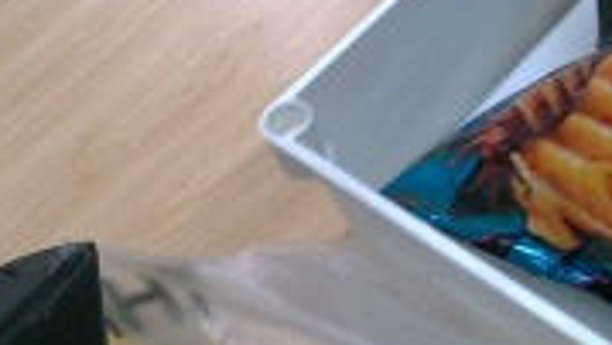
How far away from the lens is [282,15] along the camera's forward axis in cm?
42.1

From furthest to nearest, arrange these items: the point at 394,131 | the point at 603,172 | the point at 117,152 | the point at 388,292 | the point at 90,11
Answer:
the point at 90,11
the point at 117,152
the point at 394,131
the point at 388,292
the point at 603,172

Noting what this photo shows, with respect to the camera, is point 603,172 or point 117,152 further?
point 117,152

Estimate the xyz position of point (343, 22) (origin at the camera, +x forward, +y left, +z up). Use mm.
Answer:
(405, -21, 80)

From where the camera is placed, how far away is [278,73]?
1.294 feet

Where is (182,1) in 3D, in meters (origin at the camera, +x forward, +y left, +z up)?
(0.450, 0.071, 0.099)

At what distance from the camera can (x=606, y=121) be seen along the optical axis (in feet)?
0.729

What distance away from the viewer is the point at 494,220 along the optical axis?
25.7cm

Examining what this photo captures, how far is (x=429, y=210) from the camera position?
27.5 centimetres

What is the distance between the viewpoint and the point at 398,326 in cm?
27.4

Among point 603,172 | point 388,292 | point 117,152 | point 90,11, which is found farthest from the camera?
point 90,11

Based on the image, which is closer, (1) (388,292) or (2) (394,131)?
(1) (388,292)

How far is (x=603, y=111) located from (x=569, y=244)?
0.045 metres

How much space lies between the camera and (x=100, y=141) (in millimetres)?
398

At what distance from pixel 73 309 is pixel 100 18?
0.401 meters

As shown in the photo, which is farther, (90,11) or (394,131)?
(90,11)

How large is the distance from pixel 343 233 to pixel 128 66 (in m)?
0.176

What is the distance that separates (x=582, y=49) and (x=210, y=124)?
18.7 cm

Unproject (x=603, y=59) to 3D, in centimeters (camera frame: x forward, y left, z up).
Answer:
(22.7, -9.3, 3.5)

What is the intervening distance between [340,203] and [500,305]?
6.9 centimetres

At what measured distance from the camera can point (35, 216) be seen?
379mm

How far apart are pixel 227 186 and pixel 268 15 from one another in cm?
11.5

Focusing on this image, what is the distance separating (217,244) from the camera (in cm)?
34.1
